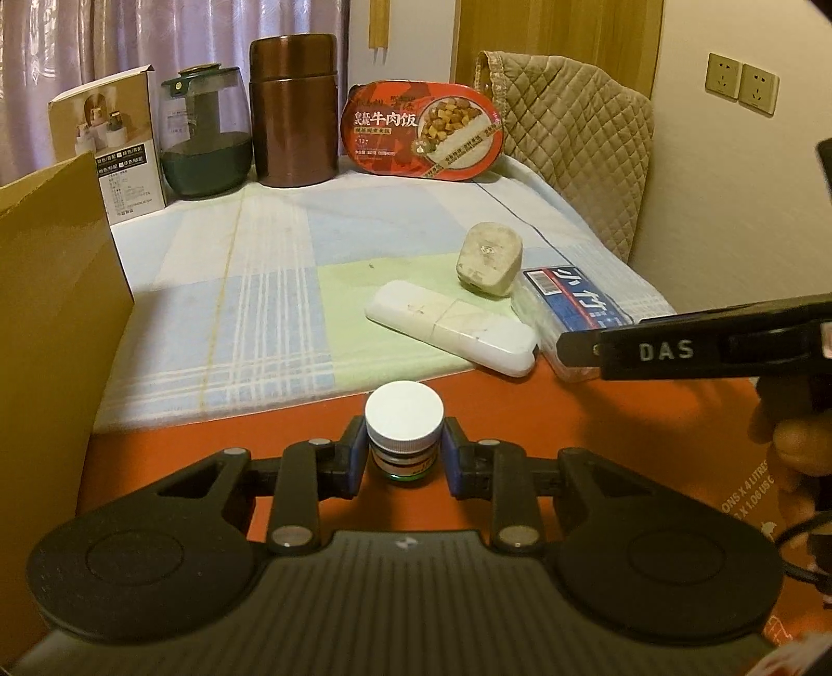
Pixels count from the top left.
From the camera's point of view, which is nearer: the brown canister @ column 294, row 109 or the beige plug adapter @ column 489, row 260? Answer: The beige plug adapter.
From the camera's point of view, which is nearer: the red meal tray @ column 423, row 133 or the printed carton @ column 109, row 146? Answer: The printed carton.
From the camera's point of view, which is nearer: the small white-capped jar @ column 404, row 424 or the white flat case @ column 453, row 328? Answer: The small white-capped jar.
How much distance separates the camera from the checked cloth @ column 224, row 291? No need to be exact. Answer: Approximately 0.27 m.
